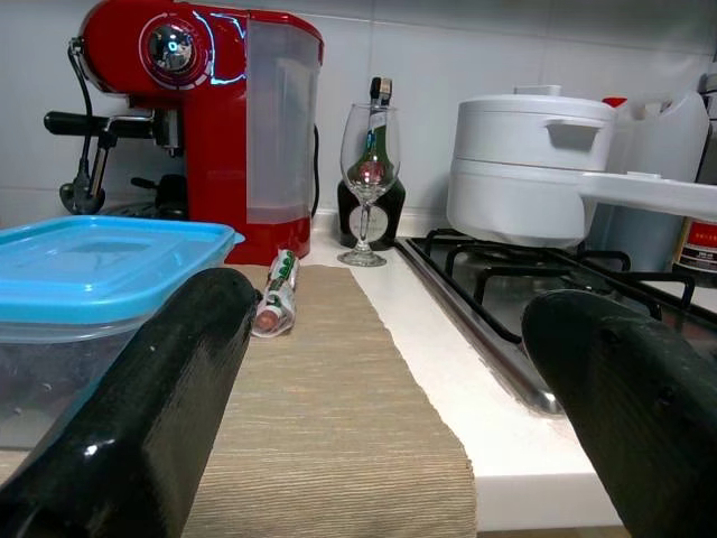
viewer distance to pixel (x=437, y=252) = 0.61m
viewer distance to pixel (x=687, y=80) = 0.77m
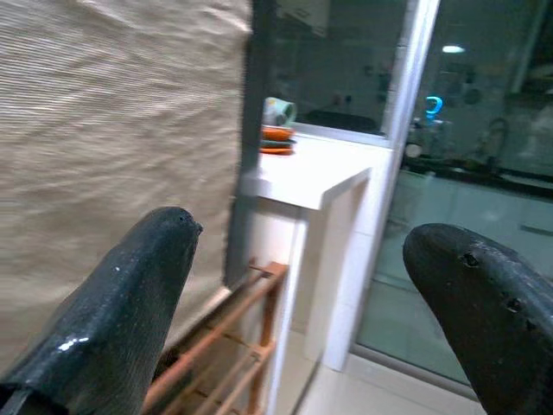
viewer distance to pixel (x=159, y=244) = 0.07m
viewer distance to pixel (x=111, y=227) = 0.26m
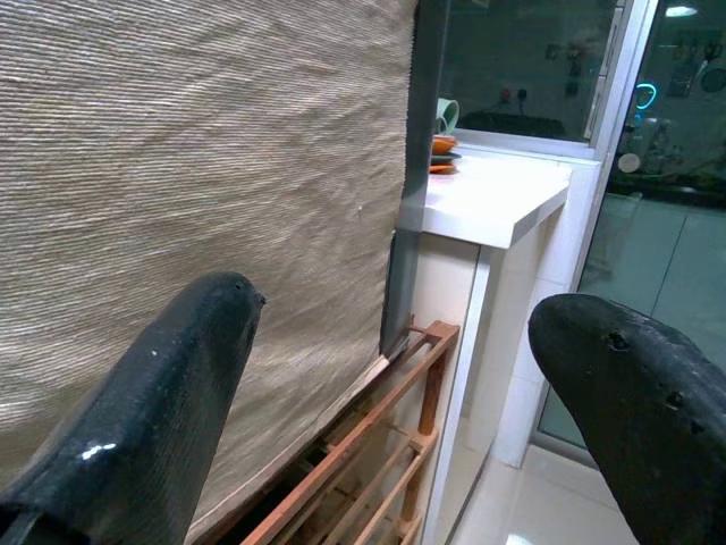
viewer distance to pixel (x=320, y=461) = 0.37m
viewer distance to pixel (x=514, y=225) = 0.56m
